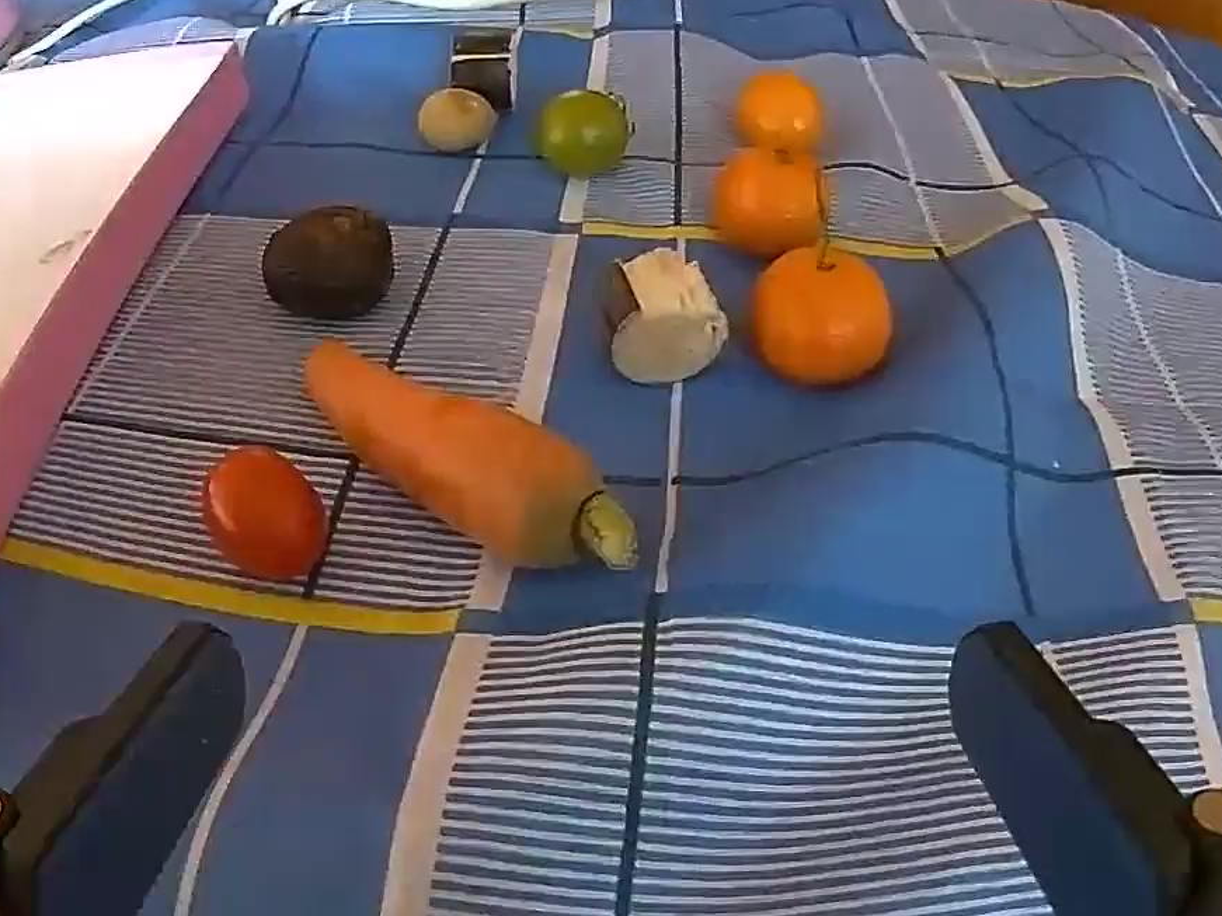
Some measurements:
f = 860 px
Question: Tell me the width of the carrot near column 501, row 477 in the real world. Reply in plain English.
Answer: Around 0.028 metres across.

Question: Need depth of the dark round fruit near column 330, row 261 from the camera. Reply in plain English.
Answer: Approximately 0.243 metres.

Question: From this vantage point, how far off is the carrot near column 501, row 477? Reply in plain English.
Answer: I'd estimate 0.180 metres.

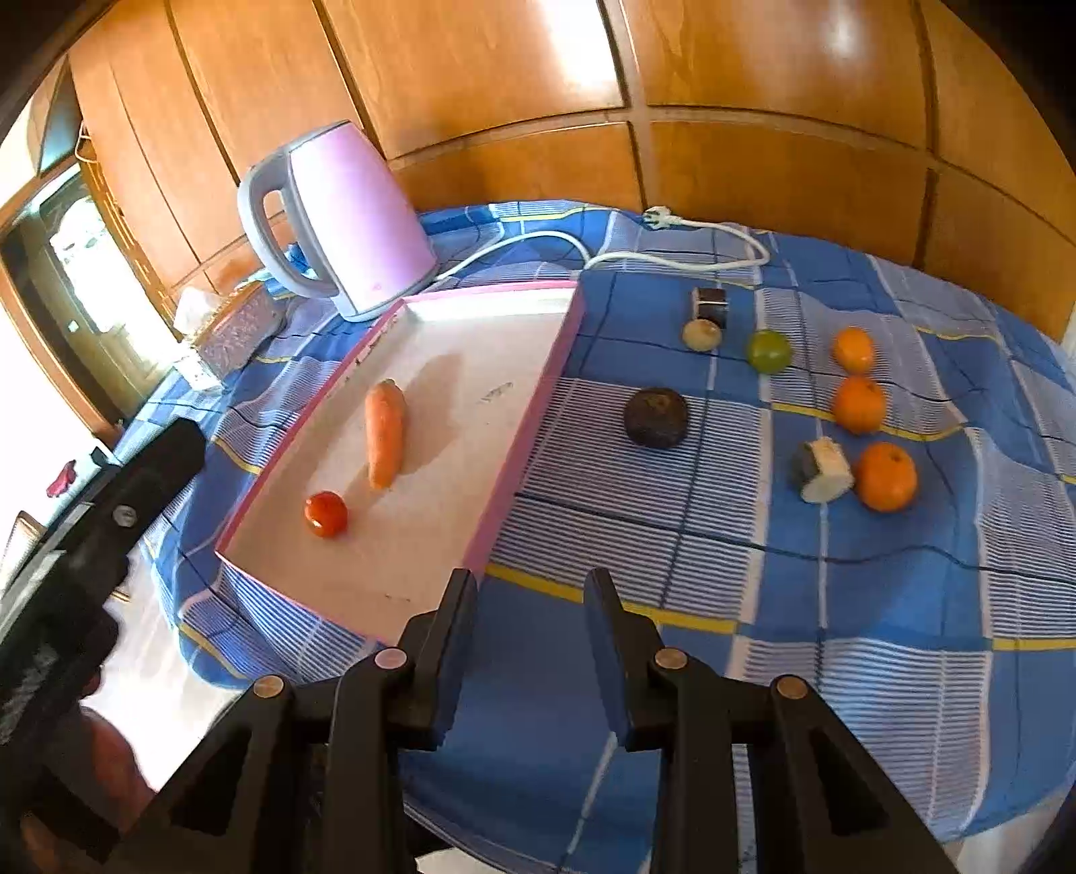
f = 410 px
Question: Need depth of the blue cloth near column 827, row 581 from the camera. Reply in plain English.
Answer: Approximately 0.157 metres.

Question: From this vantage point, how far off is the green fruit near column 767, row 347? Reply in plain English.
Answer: I'd estimate 0.241 metres.

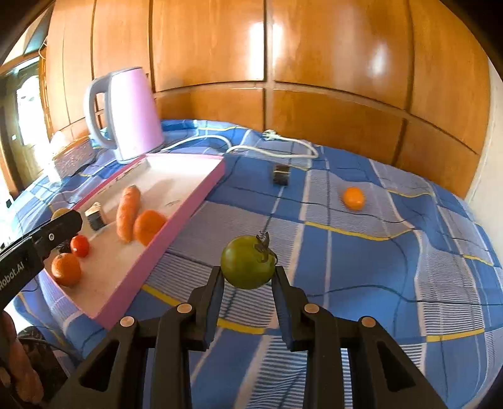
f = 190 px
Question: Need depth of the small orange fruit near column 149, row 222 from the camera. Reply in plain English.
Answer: Approximately 0.180 metres.

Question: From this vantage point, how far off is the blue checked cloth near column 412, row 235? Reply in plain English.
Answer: I'd estimate 0.192 metres.

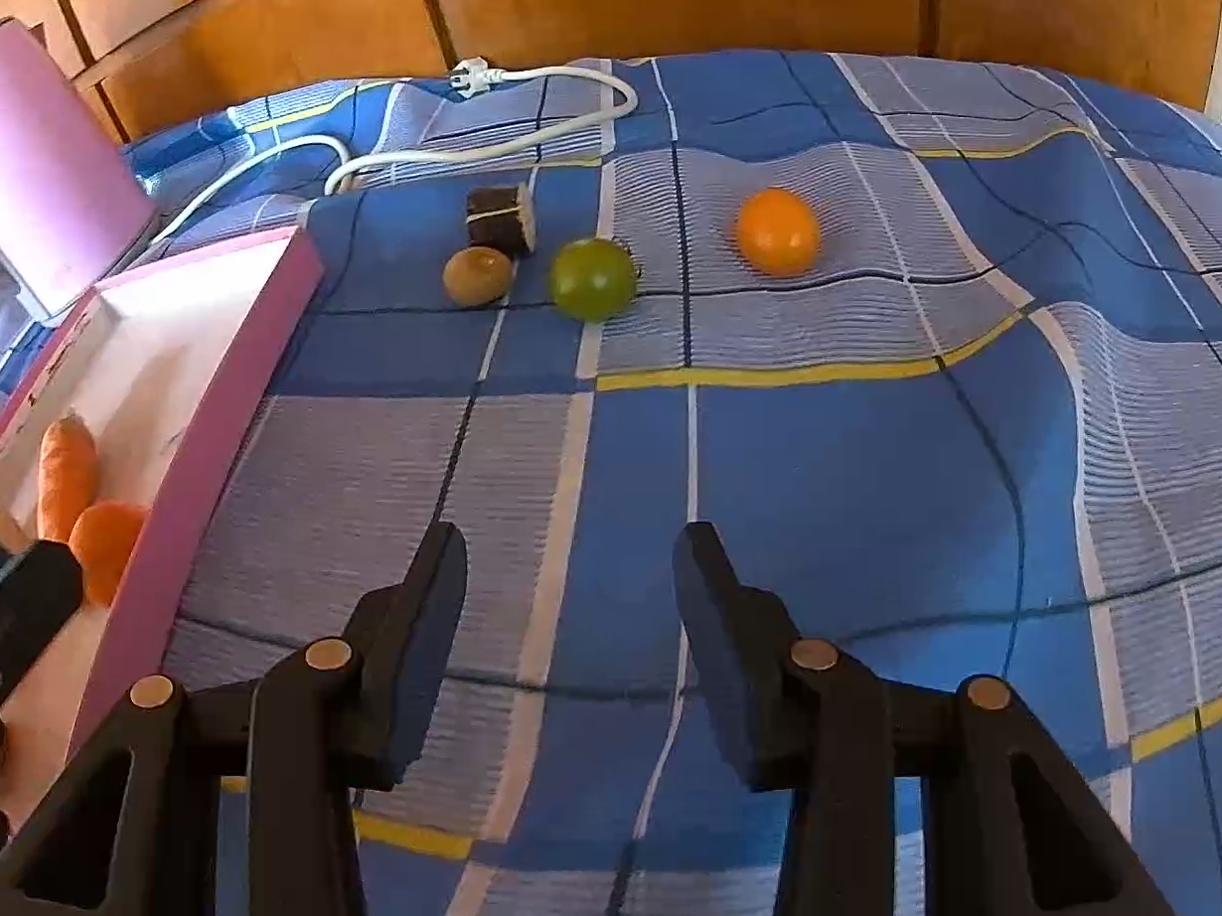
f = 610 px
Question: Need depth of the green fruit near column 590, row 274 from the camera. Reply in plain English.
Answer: Approximately 0.225 metres.

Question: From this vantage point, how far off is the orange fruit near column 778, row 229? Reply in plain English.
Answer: I'd estimate 0.224 metres.

